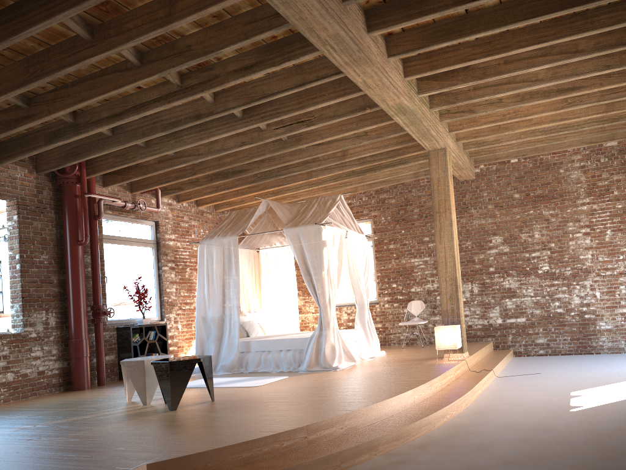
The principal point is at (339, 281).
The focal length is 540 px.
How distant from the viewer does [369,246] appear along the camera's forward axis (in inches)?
447

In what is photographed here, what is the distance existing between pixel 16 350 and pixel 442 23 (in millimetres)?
6519

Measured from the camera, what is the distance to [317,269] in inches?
309

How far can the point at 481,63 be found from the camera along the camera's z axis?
6.30m

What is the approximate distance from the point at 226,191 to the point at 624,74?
650cm

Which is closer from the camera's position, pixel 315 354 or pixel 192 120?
pixel 192 120

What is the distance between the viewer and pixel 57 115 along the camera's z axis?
5.83m

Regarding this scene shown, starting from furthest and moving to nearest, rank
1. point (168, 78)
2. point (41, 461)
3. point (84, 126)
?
1. point (84, 126)
2. point (168, 78)
3. point (41, 461)

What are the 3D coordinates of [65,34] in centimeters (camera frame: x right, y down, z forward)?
(-247, -221, 483)

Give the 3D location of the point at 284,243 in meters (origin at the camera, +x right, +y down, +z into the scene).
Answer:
(-1.03, -0.72, 10.05)

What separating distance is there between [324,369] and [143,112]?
402 cm

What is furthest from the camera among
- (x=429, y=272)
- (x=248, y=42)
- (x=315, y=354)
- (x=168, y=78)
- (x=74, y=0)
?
(x=429, y=272)

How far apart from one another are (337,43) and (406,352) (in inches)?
238

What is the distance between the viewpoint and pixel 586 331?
31.5 ft

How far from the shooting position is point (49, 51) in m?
4.99

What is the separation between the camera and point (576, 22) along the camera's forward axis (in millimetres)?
5356

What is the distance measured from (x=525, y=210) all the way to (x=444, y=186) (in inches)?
110

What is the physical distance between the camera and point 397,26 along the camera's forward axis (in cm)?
491

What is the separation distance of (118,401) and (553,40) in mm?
6140

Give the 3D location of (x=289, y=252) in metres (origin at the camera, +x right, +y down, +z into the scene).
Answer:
(-0.94, -0.55, 10.07)

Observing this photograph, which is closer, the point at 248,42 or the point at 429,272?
the point at 248,42

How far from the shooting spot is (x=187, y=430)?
14.2 feet

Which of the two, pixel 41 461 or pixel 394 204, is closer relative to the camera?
pixel 41 461
